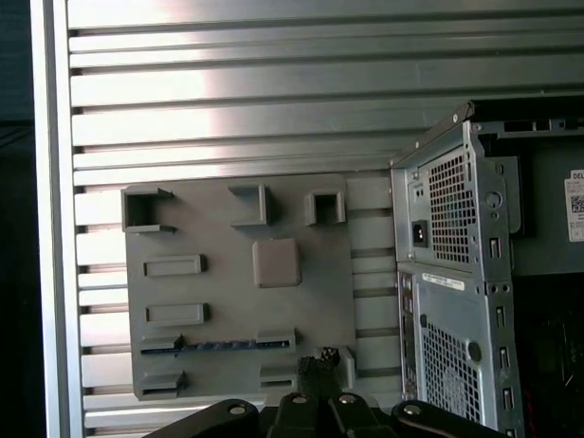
How distant is the point at (33,342) from the thin blue strip located at (219,346)? Answer: About 1.143 m
How far apart, point to point, are the point at (408,410) and the point at (130,51)? Answer: About 0.407 m
From this vantage point, how far off is the thin blue strip located at (219,346)? Answer: About 0.346 m
i need the depth for the point at (176,135) Answer: About 0.379 m
